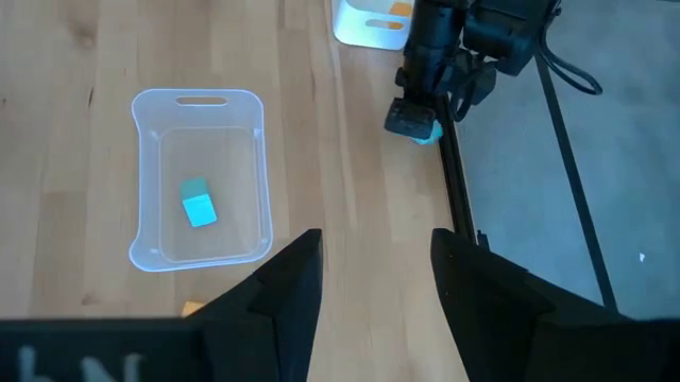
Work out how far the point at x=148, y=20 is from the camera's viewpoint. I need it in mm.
Estimated at 470mm.

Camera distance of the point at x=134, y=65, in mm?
Close to 451mm.

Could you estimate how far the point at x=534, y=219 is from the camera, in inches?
Roughly 61.5in from the viewpoint.

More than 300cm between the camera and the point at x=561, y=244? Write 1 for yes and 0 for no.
0

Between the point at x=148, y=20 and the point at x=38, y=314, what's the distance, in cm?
About 38.7cm apart.

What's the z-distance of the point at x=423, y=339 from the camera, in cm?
Somewhere near 46.4cm.

